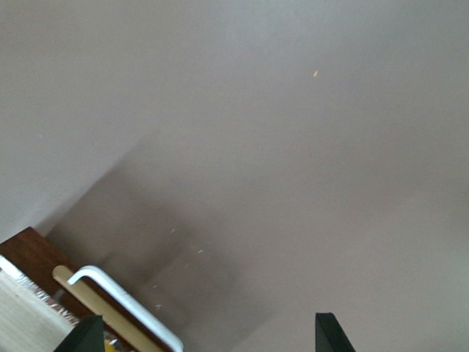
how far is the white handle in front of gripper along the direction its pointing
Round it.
about 0.24m

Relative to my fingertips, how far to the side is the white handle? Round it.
left: 0.15m

